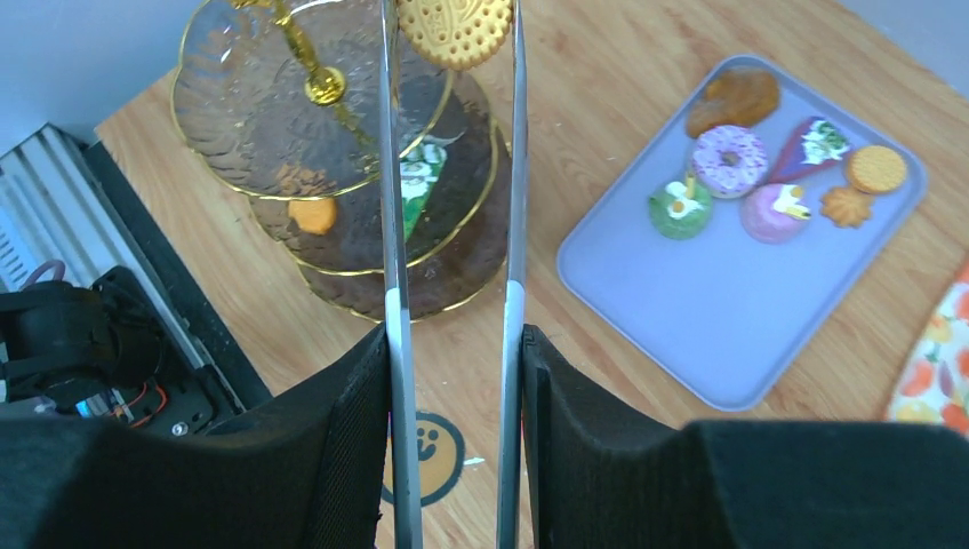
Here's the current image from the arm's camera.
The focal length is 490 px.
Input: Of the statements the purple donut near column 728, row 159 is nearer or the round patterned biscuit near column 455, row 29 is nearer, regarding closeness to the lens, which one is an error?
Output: the purple donut is nearer
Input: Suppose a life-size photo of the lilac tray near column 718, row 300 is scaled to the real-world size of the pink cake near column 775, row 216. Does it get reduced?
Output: yes
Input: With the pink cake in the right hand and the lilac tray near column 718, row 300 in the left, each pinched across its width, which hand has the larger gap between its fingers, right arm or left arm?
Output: left arm
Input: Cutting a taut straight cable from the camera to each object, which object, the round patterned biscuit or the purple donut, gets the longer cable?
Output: the purple donut
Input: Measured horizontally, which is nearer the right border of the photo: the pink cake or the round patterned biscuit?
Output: the pink cake
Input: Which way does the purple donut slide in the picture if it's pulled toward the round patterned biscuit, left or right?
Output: left
